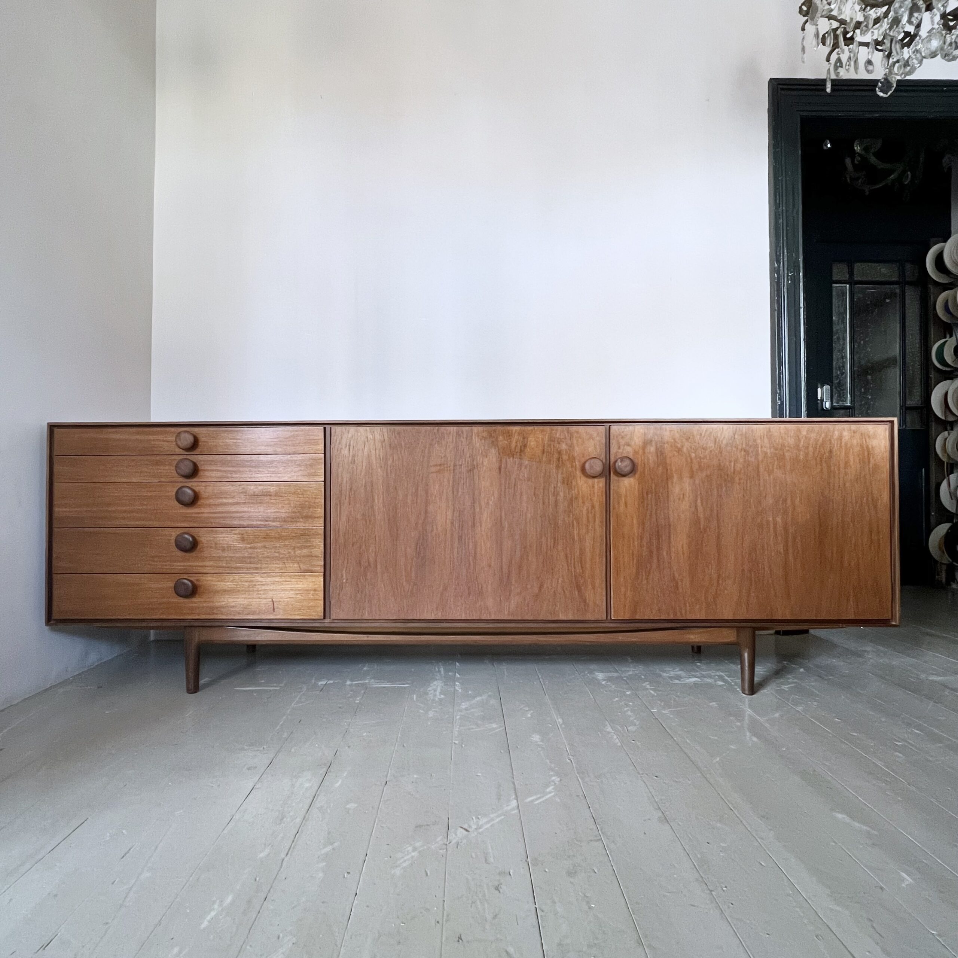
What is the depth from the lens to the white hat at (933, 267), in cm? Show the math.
Edges: (934, 244), (946, 283)
True size across the line of sight ≈ 23.4 cm
Apparent size = √((946 - 934)² + (283 - 244)²) = 41 px
Focal length ≈ 630 px
Distance = focal length · true size / apparent size = 630 · 23.4 / 41 = 359.6 cm
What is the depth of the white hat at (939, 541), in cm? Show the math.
Edges: (945, 523), (944, 564)
True size across the line of sight ≈ 23.3 cm
Apparent size = √((945 - 944)² + (564 - 523)²) = 41 px
Distance = focal length · true size / apparent size = 630 · 23.3 / 41 = 358.0 cm
